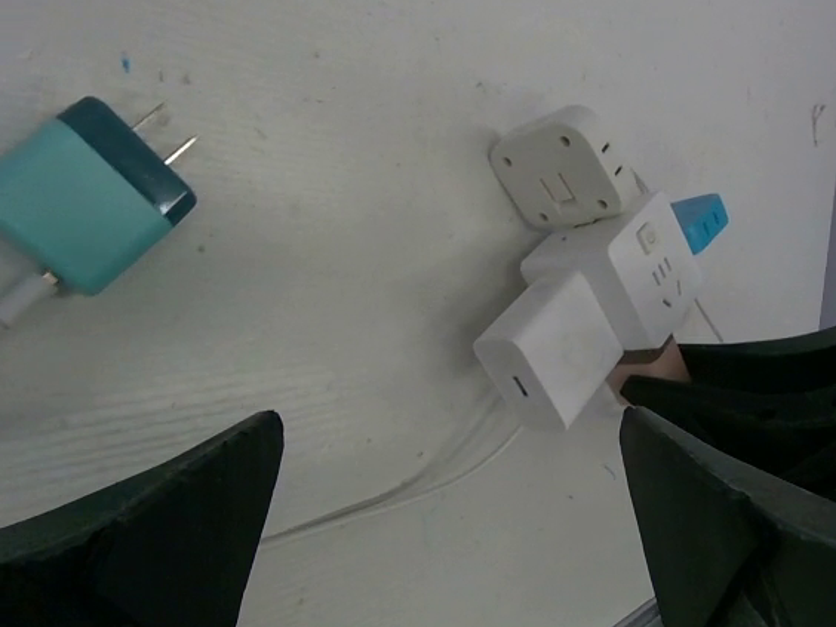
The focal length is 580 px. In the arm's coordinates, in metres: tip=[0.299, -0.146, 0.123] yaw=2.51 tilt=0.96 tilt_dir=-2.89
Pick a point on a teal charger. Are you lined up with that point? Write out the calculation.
Teal charger: at (89, 196)
Spot straight below the gripper: (269, 346)
Offset right in the picture ≈ -0.061 m
Offset up in the picture ≈ 0.056 m
Picture right, in the arm's axes = (cos(yaw), sin(yaw)) = (cos(2.51), sin(2.51)) = (-0.807, 0.590)
Picture up, in the arm's axes = (-sin(yaw), cos(yaw)) = (-0.590, -0.807)
Move = offset right × picture right + offset up × picture up = -0.061 × (-0.807, 0.590) + 0.056 × (-0.590, -0.807) = (0.016, -0.081) m
New position = tip + move = (0.299, -0.146) + (0.016, -0.081) = (0.315, -0.227) m
Distance to move = √(0.016² + (-0.081)²) = 0.083 m
Lined up (within 0.02 m)? 0.083 ≥ 0.02, so no
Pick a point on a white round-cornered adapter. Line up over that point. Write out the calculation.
White round-cornered adapter: at (561, 166)
Spot straight below the gripper: (269, 346)
Offset right in the picture ≈ 0.128 m
Offset up in the picture ≈ 0.076 m
Picture right, in the arm's axes = (cos(yaw), sin(yaw)) = (cos(2.51), sin(2.51)) = (-0.807, 0.590)
Picture up, in the arm's axes = (-sin(yaw), cos(yaw)) = (-0.590, -0.807)
Move = offset right × picture right + offset up × picture up = 0.128 × (-0.807, 0.590) + 0.076 × (-0.590, -0.807) = (-0.148, 0.014) m
New position = tip + move = (0.299, -0.146) + (-0.148, 0.014) = (0.151, -0.132) m
Distance to move = √((-0.148)² + 0.014²) = 0.149 m
Already lined up (within 0.02 m)? 0.149 ≥ 0.02, so no
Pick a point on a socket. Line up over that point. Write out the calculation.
Socket: at (645, 263)
Spot straight below the gripper: (269, 346)
Offset right in the picture ≈ 0.151 m
Offset up in the picture ≈ 0.031 m
Picture right, in the arm's axes = (cos(yaw), sin(yaw)) = (cos(2.51), sin(2.51)) = (-0.807, 0.590)
Picture up, in the arm's axes = (-sin(yaw), cos(yaw)) = (-0.590, -0.807)
Move = offset right × picture right + offset up × picture up = 0.151 × (-0.807, 0.590) + 0.031 × (-0.590, -0.807) = (-0.140, 0.064) m
New position = tip + move = (0.299, -0.146) + (-0.140, 0.064) = (0.159, -0.082) m
Distance to move = √((-0.140)² + 0.064²) = 0.154 m
Already lined up (within 0.02 m)? 0.154 ≥ 0.02, so no
